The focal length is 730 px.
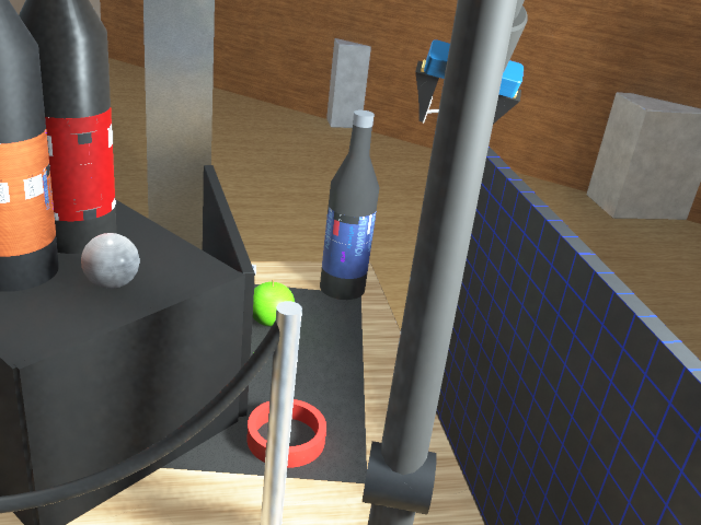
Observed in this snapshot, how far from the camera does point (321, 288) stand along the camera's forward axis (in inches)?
47.41

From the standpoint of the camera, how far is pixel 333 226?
1.137m

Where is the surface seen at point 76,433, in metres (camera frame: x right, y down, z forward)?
(-0.265, 0.166, 0.708)

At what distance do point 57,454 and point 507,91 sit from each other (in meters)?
0.598

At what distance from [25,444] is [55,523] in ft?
0.374

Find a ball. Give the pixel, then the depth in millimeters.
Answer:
[110, 260], 721 millimeters

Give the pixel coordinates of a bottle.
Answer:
[351, 217]

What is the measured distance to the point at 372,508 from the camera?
26.44 inches

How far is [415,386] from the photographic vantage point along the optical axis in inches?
23.95

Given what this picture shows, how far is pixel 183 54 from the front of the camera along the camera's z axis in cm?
206.0

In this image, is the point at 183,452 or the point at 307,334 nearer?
the point at 183,452

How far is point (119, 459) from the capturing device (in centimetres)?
77.1

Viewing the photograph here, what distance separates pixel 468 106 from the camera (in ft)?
1.748

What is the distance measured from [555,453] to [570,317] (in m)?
0.167

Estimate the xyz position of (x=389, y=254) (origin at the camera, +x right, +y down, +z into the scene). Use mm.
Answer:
(151, -32, 2853)

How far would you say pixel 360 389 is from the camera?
991mm

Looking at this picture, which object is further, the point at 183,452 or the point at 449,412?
the point at 449,412

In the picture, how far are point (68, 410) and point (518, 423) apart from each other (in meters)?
0.568

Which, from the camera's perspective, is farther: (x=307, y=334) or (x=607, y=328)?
(x=307, y=334)
